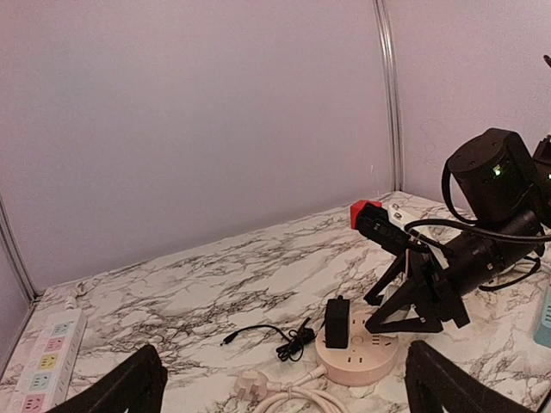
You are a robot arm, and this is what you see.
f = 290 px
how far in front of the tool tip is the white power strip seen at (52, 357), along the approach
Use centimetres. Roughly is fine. 12 cm.
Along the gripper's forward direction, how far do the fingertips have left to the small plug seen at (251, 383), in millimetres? 109 mm.
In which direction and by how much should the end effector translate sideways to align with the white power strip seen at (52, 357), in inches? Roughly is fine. 13 in to the left.
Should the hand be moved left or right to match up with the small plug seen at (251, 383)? Left.
